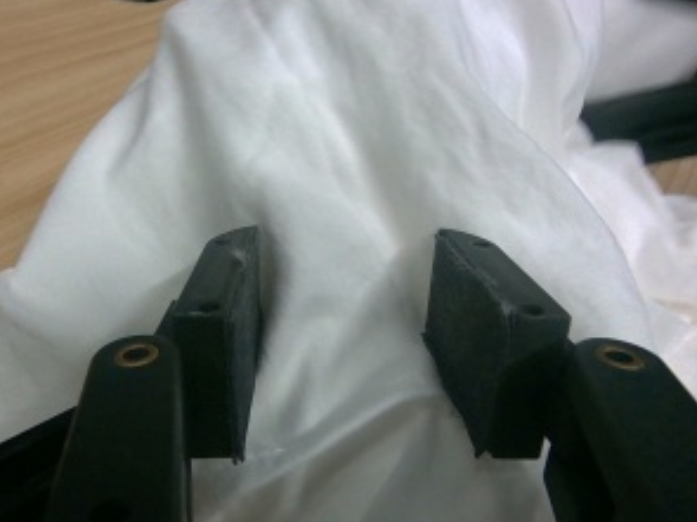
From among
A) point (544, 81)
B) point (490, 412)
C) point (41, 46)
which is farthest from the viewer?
point (41, 46)

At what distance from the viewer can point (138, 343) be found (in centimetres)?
7.1

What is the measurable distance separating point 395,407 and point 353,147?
66 millimetres

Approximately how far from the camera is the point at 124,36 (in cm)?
27.5

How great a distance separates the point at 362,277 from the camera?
115 millimetres

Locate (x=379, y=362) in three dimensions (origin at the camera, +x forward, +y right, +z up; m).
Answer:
(0.107, 0.006, -0.021)

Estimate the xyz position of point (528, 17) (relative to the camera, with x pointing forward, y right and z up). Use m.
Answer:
(0.172, 0.058, 0.080)

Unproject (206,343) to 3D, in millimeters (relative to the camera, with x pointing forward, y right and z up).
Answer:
(75, -21, -12)

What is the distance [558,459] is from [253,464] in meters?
0.053

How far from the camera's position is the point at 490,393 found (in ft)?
0.269

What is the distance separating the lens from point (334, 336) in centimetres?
10.8

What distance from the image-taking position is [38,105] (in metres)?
0.234

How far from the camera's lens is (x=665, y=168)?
1.051ft

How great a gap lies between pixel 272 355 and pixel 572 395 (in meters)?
0.056

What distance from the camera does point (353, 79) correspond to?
0.135 m

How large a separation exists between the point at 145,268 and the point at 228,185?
3.2 cm

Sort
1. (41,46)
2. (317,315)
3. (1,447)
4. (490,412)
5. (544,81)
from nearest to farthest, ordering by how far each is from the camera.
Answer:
(1,447) < (490,412) < (317,315) < (544,81) < (41,46)

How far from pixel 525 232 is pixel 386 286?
0.035 metres

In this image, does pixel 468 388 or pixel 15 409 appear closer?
pixel 468 388

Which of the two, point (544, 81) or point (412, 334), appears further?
point (544, 81)

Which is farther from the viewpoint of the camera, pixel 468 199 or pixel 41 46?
pixel 41 46

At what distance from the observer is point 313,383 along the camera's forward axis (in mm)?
102

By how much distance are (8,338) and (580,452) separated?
0.129m
